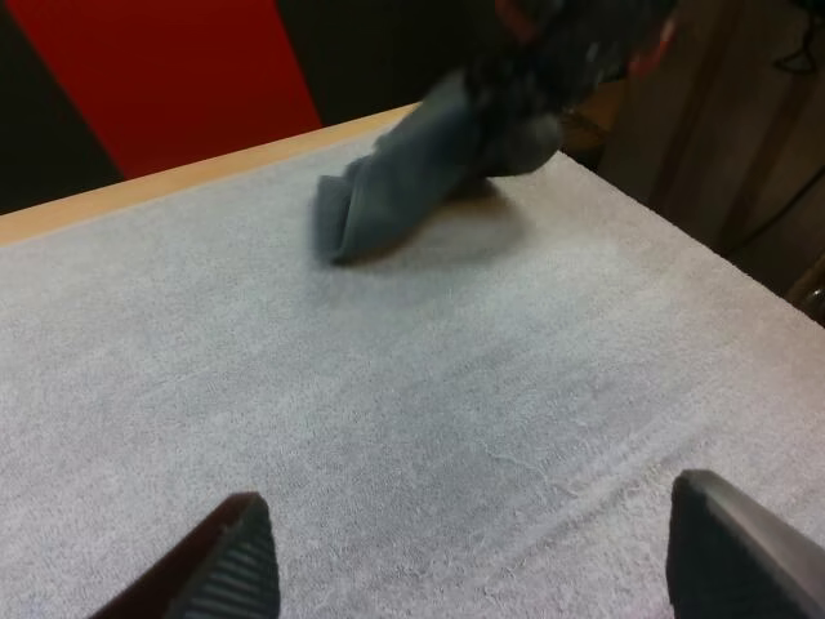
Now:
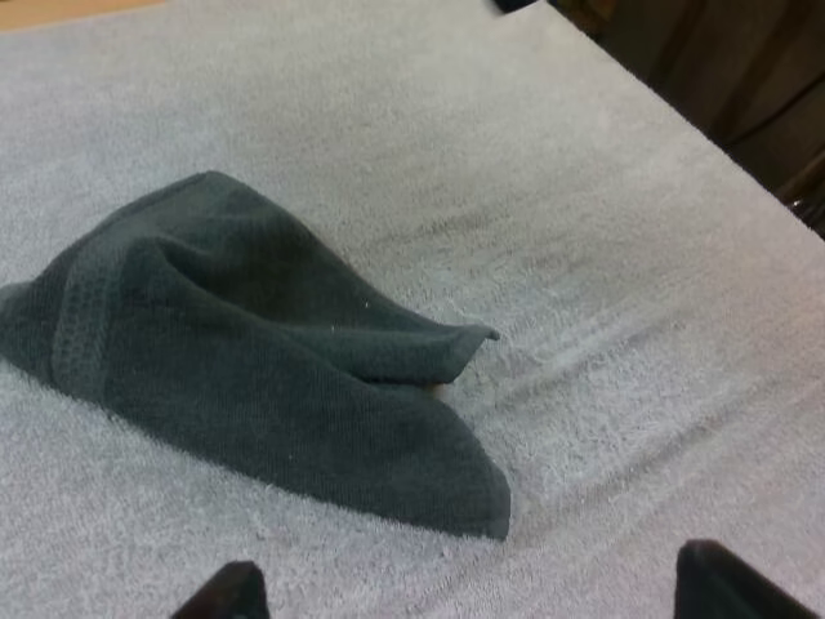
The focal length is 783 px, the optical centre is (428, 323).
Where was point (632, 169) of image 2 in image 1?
[643, 290]
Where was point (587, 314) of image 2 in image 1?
[616, 440]
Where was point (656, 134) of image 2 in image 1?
[663, 254]
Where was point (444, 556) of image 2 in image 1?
out of view
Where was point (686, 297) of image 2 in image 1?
[713, 412]
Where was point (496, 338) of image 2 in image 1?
[530, 474]
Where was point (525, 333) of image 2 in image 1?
[557, 466]
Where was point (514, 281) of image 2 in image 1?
[542, 414]
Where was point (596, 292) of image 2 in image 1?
[623, 416]
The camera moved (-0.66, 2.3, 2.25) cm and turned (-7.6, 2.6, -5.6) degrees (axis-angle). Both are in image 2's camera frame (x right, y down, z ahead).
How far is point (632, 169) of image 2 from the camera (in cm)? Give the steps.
Same point in image 1: (643, 290)
Lens distortion: small
Corrected for the turn = (643, 290) rotated by (7.6, -2.6, 5.6) degrees = (615, 205)
Shift in y = 205 - 169 = 36 px
Pixels from centre = 205 - 323 = -118 px
Depth = (focal length * move down - pixels from centre * move ahead) / shift = (783 * 2.3 - (-118) * 2.25) / 36 = (1800.9 - (-265.5)) / 36 = 2066.4 / 36 = 57.4 cm
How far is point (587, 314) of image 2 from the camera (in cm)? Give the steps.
Same point in image 1: (616, 440)
Lens distortion: small
Corrected for the turn = (616, 440) rotated by (7.6, -2.6, 5.6) degrees = (570, 350)
Shift in y = 350 - 314 = 36 px
Pixels from centre = 350 - 323 = 27 px
Depth = (focal length * move down - pixels from centre * move ahead) / shift = (783 * 2.3 - 27 * 2.25) / 36 = (1800.9 - 60.75) / 36 = 1740.15 / 36 = 48.3 cm
